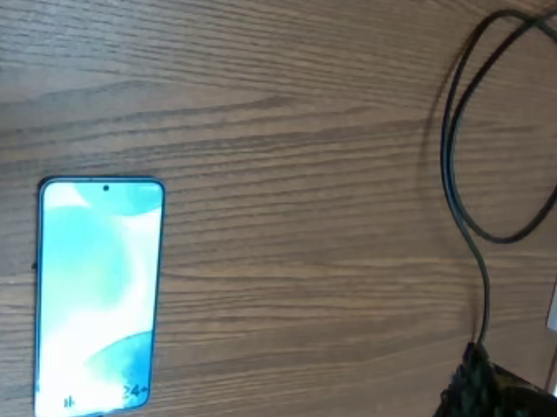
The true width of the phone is 7 centimetres.
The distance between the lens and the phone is 32 centimetres.
